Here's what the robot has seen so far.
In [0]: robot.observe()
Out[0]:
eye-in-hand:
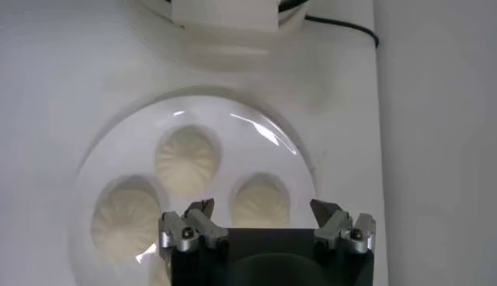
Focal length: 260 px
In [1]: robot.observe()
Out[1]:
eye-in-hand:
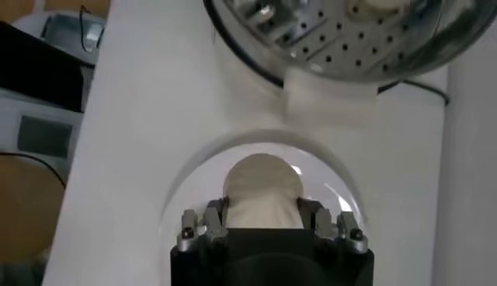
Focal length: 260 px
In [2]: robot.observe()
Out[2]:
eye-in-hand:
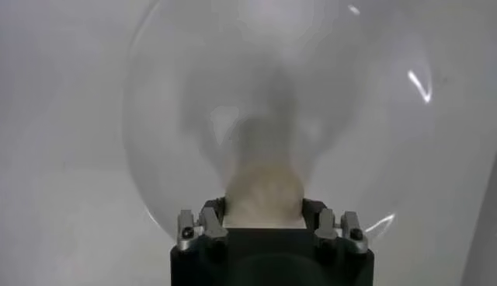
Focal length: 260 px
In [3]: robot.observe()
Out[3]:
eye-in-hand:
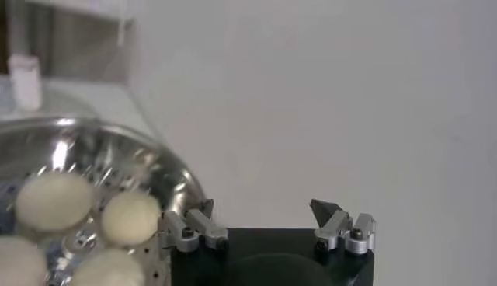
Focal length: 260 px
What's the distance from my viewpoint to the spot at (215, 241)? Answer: ~144 millimetres.
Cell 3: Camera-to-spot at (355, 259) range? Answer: ~142 millimetres.
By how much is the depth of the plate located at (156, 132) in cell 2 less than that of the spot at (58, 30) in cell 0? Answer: 126 millimetres.
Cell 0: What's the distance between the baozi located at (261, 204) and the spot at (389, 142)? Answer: ~239 millimetres.
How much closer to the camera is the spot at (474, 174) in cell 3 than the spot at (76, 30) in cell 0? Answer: 71 millimetres.
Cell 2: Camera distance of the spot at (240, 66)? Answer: ~239 millimetres.
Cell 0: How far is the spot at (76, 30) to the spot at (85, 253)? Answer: ~292 millimetres.
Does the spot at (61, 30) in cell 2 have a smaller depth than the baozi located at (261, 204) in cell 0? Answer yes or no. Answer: Yes.
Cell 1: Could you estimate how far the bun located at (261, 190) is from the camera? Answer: ~237 millimetres.
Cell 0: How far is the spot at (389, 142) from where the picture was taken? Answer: ~421 millimetres.
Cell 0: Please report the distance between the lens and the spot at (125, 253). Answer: ~282 millimetres.
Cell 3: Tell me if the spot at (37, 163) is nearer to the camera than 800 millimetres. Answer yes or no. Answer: Yes.
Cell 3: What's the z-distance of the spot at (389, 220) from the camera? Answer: ~352 millimetres.
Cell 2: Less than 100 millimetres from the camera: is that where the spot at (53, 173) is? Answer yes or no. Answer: No.
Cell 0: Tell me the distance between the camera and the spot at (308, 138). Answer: ~394 millimetres.
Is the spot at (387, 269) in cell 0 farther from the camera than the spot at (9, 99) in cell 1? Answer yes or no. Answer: No.
